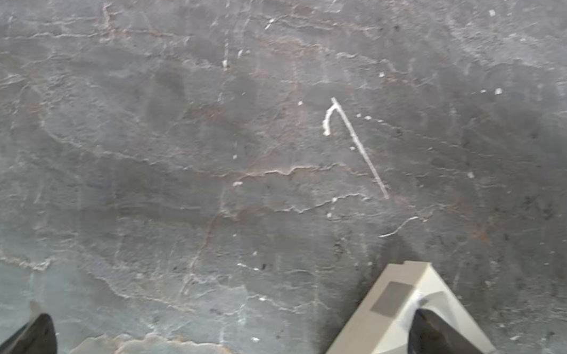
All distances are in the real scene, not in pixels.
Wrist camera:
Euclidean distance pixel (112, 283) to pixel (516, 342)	26.1 centimeters
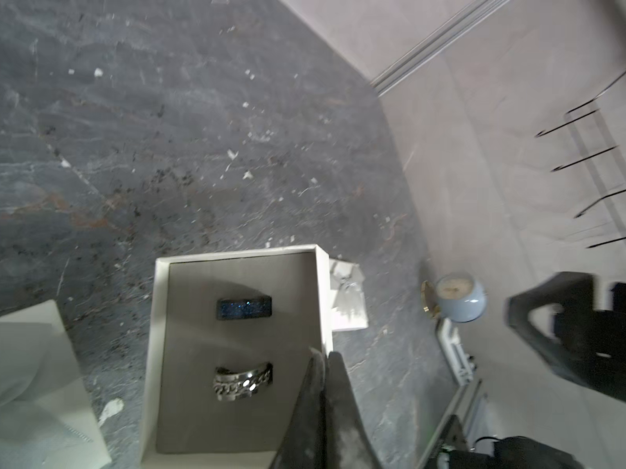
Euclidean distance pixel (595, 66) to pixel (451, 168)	31.8 centimeters
